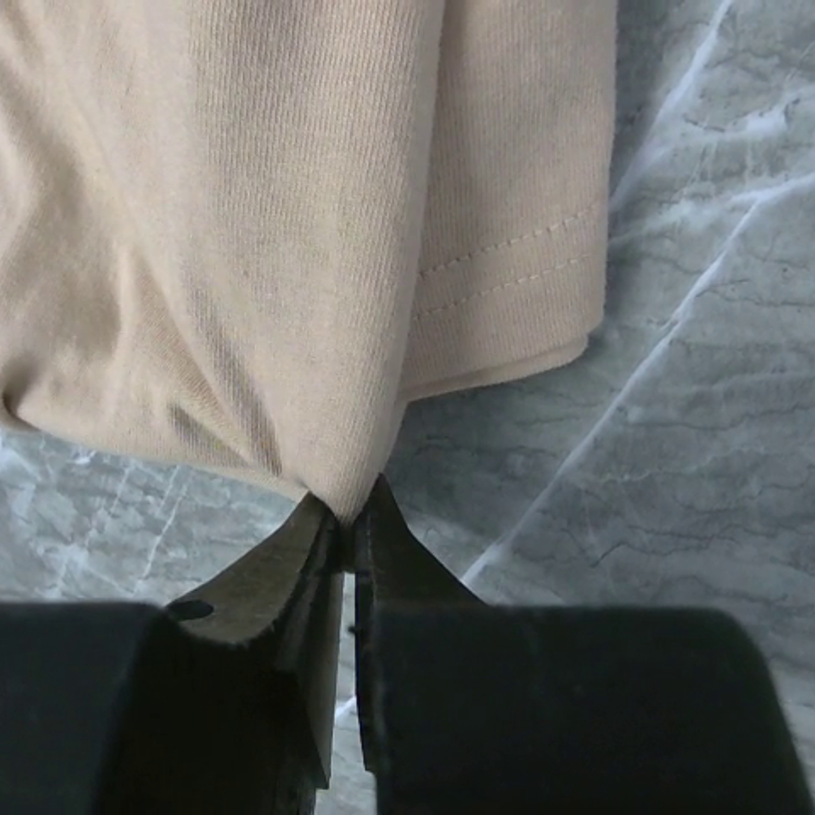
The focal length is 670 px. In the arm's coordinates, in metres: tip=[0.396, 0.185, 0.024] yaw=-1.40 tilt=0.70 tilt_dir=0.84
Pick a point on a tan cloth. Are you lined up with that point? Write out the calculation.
Tan cloth: pixel (165, 230)
Spot straight below the gripper: (375, 468)
Error right in the image ~ -0.030 m
Error up in the image ~ 0.056 m
Image right, in the arm's axes = (cos(yaw), sin(yaw)) = (cos(-1.40), sin(-1.40)) = (0.170, -0.985)
Image up, in the arm's axes = (-sin(yaw), cos(yaw)) = (0.985, 0.170)
Move = error right * image right + error up * image up = -0.030 * (0.170, -0.985) + 0.056 * (0.985, 0.170) = (0.050, 0.039) m
Goal = tip + move = (0.396, 0.185) + (0.050, 0.039) = (0.446, 0.224) m
Length of the move = sqrt(0.050**2 + 0.039**2) = 0.063 m
Lined up (within 0.02 m)? 0.063 >= 0.02, so no
